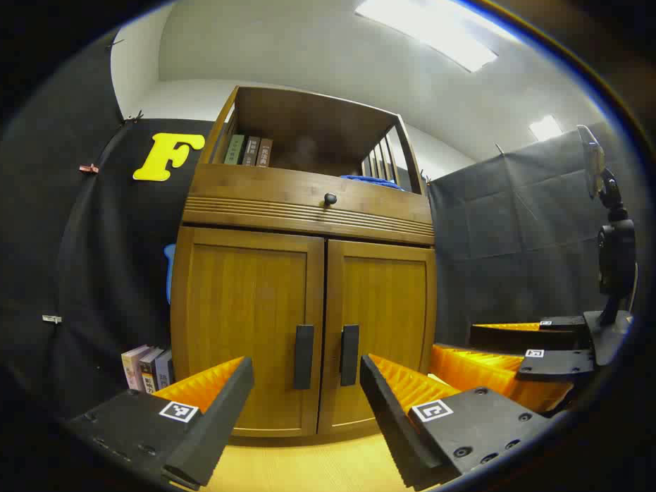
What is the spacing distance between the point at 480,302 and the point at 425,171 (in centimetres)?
123.0

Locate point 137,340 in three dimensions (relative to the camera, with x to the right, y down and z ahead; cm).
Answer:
(-70.8, 40.4, 54.6)

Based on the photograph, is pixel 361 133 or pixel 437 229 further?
pixel 437 229

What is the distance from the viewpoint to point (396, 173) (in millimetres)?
719

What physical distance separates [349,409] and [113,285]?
2.985 ft

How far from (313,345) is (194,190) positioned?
15.92 inches

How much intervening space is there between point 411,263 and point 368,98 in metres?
2.350

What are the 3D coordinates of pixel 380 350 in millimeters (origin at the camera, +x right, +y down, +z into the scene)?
(113, 243, 412)

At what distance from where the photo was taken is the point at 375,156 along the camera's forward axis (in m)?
0.864

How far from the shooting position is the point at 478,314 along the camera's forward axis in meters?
1.002

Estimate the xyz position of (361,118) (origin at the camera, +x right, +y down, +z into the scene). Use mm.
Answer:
(142, -549, 723)

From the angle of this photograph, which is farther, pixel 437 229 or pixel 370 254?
pixel 437 229

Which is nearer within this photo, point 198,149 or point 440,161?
point 198,149

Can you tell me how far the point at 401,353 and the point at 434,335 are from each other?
102mm

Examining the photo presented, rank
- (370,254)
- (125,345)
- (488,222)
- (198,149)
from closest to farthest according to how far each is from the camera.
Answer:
(370,254) → (125,345) → (198,149) → (488,222)

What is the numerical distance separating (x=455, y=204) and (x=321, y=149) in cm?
96.2

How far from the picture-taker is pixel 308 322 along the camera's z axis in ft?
1.252

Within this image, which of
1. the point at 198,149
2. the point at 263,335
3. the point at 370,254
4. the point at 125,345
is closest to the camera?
the point at 263,335

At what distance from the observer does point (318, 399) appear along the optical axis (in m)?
0.353

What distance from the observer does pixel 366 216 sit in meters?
0.463

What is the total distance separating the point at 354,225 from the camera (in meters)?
0.447

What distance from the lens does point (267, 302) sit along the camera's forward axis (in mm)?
368

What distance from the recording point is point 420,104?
6.147 feet
